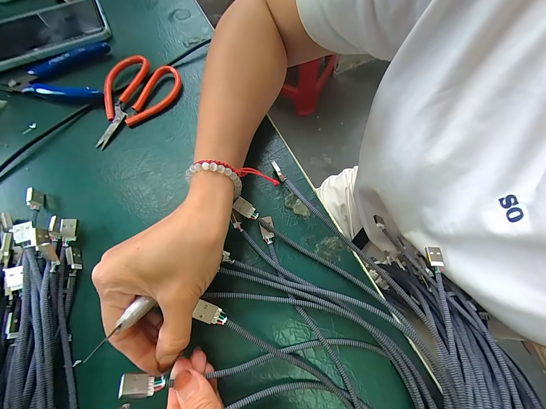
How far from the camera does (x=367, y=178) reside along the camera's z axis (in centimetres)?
29.1

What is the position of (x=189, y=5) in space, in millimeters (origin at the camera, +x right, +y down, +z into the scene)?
(-112, -267, 341)

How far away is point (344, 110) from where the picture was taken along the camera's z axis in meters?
1.161

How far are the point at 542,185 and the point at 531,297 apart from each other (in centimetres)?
8.8

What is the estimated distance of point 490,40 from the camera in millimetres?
159

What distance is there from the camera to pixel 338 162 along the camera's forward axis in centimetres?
112.6

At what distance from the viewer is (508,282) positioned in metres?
0.193

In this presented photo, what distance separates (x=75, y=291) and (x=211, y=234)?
14.0 cm

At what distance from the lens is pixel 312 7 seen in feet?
0.654

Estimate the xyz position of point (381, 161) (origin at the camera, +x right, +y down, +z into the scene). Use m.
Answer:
(0.108, -0.043, 0.254)

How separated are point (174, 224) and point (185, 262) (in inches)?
1.01

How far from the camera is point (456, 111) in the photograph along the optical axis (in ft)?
0.603

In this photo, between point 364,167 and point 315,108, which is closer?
point 364,167

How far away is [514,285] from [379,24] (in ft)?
0.734

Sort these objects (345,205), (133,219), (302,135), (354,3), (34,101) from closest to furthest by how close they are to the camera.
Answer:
(354,3) → (133,219) → (34,101) → (345,205) → (302,135)

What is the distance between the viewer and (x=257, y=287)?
202mm

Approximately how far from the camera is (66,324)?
0.647 feet

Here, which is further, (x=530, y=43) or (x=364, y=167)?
(x=364, y=167)

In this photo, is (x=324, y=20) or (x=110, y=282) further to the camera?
(x=324, y=20)

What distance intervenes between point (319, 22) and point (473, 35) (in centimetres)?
10.6

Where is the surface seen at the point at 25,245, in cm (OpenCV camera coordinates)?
(-19.7, 3.3, 20.3)

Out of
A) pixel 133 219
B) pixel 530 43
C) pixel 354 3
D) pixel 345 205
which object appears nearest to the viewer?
pixel 530 43

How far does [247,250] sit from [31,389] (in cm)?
17.3
